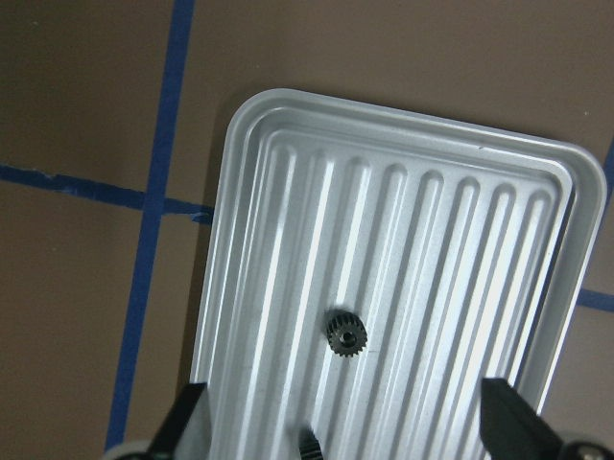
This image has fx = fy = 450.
After going 3.5 cm forward, am I still short of the small black toothed bearing gear at (346, 334)?
A. No
B. Yes
-> B. Yes
How far should the hand move laterally to line up with the small black toothed bearing gear at (346, 334)?
-> Right 0.9 cm
